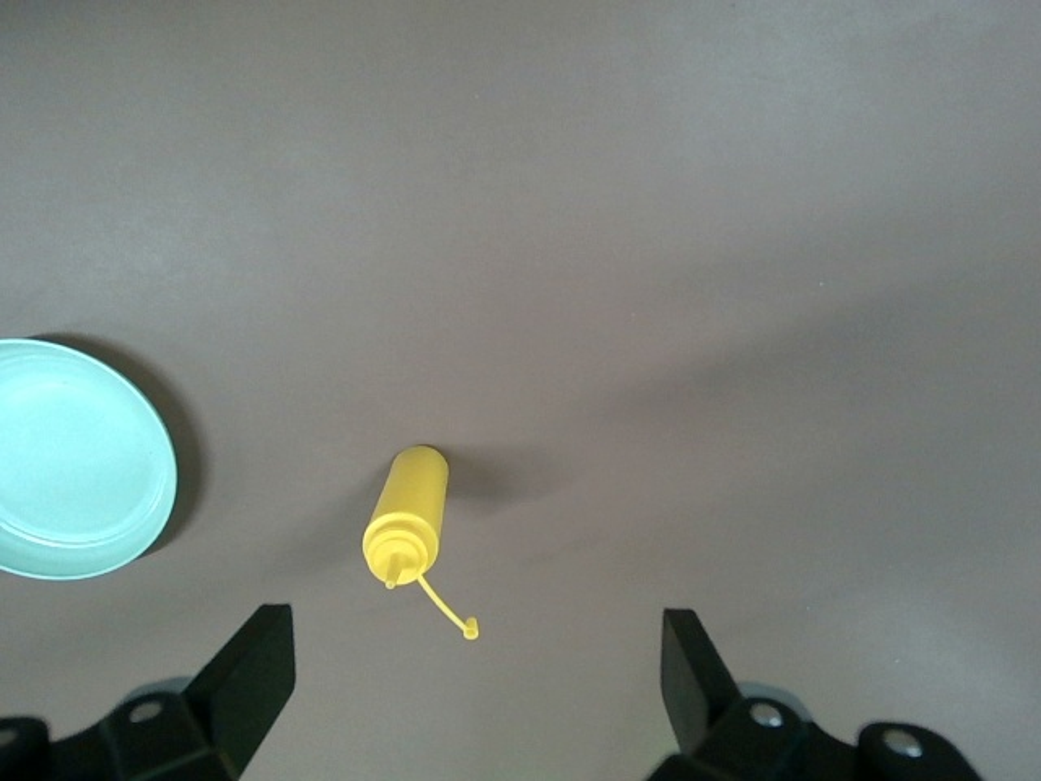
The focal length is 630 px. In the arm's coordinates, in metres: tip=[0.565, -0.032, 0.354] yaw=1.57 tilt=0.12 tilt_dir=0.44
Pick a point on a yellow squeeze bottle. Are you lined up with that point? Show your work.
Yellow squeeze bottle: pixel (402, 536)
Spot straight below the gripper: (483, 369)
Offset right in the image ≈ -0.052 m
Offset up in the image ≈ -0.079 m
Image right, in the arm's axes = (cos(yaw), sin(yaw)) = (cos(1.57), sin(1.57)) = (0.001, 1.000)
Image up, in the arm's axes = (-sin(yaw), cos(yaw)) = (-1.000, 0.001)
Move = offset right × image right + offset up × image up = -0.052 × (0.001, 1.000) + (-0.079) × (-1.000, 0.001) = (0.079, -0.052) m
Goal = tip + move = (0.565, -0.032) + (0.079, -0.052) = (0.644, -0.084) m
Distance to move = √(0.079² + (-0.052)²) = 0.095 m
Lined up (within 0.02 m)? 0.095 ≥ 0.02, so no
